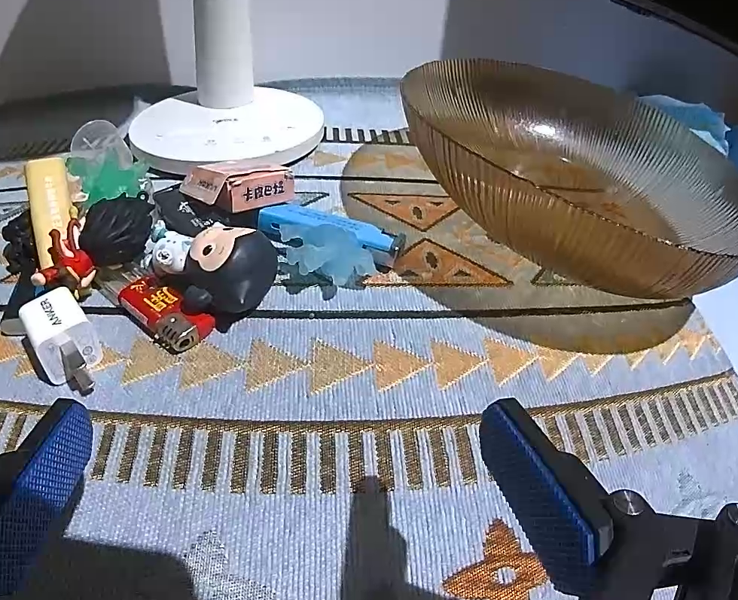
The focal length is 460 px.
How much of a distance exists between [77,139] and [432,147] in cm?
24.1

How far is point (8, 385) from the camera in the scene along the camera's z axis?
156 millimetres

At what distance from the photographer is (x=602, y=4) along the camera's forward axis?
0.384 metres

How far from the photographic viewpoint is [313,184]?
0.990 ft

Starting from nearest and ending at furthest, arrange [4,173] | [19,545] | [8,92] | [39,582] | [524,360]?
1. [19,545]
2. [39,582]
3. [524,360]
4. [4,173]
5. [8,92]

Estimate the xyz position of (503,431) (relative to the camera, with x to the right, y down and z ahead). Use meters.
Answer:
(0.032, 0.030, 0.102)

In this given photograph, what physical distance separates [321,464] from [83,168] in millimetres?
209

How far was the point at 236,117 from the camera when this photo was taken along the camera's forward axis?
33.4 cm

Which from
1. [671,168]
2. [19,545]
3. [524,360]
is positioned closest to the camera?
[19,545]

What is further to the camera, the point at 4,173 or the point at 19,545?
the point at 4,173

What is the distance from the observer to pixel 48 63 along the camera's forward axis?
34.6 centimetres

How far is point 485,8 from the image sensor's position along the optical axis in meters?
0.386

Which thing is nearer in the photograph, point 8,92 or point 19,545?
point 19,545

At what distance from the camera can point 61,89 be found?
1.211ft

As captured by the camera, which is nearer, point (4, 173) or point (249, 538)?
point (249, 538)

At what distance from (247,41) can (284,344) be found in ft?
0.872

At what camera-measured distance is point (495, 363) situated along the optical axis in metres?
0.206

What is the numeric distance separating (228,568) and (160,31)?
44.2cm

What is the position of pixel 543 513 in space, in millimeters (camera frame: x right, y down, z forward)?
(37, 43, 82)

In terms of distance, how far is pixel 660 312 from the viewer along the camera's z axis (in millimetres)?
248

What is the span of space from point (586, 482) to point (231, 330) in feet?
0.533

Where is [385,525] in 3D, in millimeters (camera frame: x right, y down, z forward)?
(8, 77, 147)

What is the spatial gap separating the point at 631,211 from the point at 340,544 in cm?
32.9
